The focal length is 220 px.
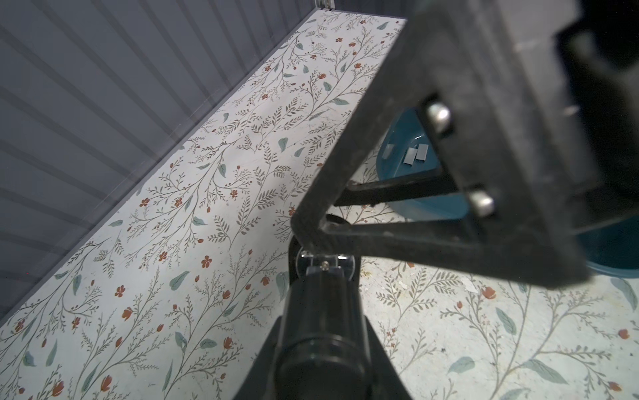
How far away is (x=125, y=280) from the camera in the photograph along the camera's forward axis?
0.345 meters

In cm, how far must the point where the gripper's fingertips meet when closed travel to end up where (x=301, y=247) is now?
3.3

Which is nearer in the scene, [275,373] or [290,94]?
[275,373]

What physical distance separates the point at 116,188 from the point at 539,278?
0.604 metres

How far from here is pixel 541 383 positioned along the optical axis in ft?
0.652

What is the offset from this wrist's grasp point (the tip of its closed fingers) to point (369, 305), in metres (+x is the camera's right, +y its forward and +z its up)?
(0.057, 0.162, -0.062)

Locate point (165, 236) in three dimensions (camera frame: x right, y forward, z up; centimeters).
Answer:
(-25.4, 36.7, -5.6)

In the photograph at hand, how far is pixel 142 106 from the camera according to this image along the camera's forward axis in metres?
0.426

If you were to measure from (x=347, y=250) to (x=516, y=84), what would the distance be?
0.209ft

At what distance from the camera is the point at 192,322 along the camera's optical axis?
0.292 meters

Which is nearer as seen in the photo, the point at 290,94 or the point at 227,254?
the point at 227,254

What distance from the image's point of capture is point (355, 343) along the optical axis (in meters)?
0.062

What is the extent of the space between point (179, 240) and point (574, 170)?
16.59 inches

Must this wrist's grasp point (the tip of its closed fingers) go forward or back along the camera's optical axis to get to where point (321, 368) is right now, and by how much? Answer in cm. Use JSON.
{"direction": "back", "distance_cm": 3.8}

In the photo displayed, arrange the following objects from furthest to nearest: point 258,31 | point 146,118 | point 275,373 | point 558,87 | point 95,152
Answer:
point 258,31
point 146,118
point 95,152
point 275,373
point 558,87

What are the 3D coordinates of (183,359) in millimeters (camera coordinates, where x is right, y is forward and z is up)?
(-167, 274, -182)

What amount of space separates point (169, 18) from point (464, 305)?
0.613 m

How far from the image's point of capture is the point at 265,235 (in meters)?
0.327

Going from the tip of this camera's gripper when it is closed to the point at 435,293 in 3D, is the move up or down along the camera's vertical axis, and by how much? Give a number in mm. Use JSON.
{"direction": "down", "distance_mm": 46}

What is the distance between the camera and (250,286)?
297 mm

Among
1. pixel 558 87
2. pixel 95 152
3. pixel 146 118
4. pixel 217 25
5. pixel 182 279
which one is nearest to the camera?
pixel 558 87

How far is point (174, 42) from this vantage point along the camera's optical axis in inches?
16.70

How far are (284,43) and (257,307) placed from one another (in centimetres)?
56.2

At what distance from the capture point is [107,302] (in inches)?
13.13

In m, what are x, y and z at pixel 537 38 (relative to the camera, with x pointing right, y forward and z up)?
(0.038, 0.039, 0.026)

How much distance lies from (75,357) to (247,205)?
0.296 meters

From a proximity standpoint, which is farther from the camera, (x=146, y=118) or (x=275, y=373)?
(x=146, y=118)
